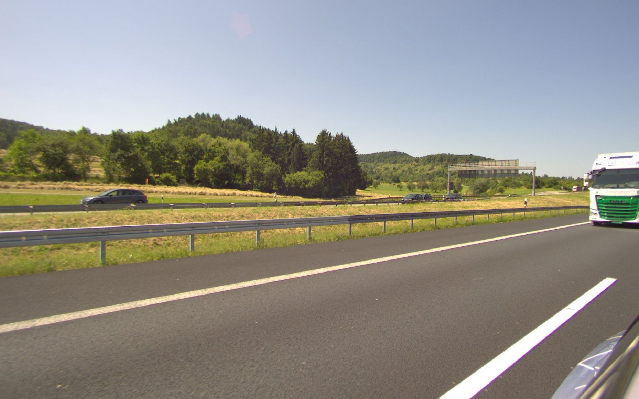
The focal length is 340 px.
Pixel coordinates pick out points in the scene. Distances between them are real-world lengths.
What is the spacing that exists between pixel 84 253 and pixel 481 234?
43.7ft

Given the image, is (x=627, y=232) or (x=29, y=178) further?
(x=29, y=178)

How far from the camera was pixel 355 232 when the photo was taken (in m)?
13.6

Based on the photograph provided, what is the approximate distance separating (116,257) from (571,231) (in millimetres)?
16884

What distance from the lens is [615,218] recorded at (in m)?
17.4

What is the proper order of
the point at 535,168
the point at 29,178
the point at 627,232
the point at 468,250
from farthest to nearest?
the point at 535,168, the point at 29,178, the point at 627,232, the point at 468,250

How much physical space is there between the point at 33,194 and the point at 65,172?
21.6 meters

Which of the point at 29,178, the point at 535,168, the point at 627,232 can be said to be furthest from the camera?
the point at 535,168

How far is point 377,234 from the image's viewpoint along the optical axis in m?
13.1

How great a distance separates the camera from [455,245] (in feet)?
33.9

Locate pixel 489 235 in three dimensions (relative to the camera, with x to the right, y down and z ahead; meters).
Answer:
(6.39, 1.30, 12.92)

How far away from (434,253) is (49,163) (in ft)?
205

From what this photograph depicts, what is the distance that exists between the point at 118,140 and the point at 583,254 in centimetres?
7247

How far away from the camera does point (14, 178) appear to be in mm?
46023

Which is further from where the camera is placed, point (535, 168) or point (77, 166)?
point (535, 168)

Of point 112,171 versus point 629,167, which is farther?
point 112,171

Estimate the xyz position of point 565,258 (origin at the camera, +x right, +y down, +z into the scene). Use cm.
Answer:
(584, 135, 818)

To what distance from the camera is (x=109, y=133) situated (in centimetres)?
6191

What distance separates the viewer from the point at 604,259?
837 centimetres

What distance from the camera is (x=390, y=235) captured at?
12815 millimetres

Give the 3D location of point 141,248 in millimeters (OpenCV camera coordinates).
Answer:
(-5279, 1417, 10080)

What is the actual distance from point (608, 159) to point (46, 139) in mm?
64061

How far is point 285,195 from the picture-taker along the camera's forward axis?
235 feet
